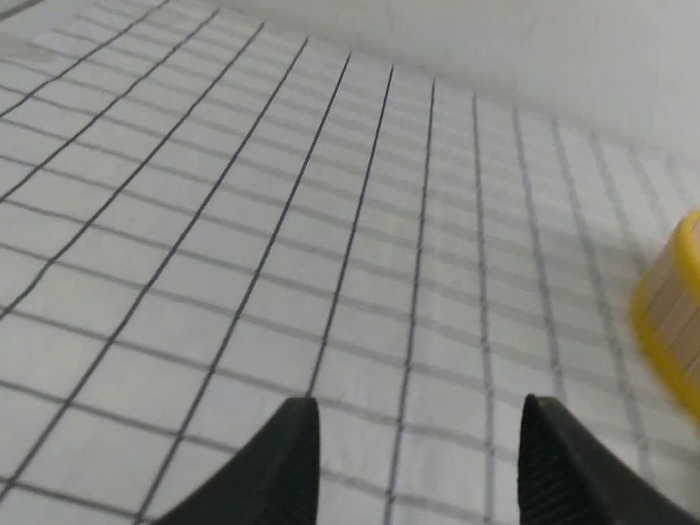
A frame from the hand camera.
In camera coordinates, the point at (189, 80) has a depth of 24.6 inches.
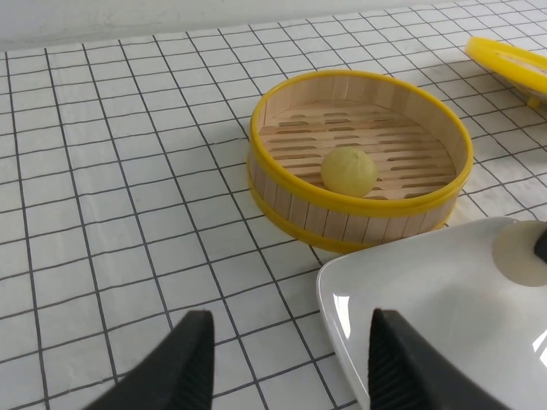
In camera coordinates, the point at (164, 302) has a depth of 17.2 inches.
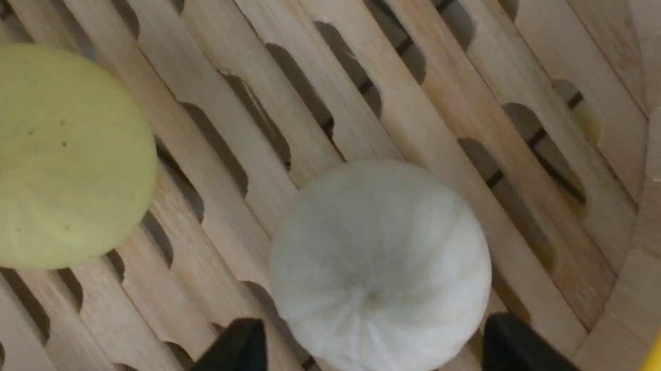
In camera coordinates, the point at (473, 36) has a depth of 6.9 inches.
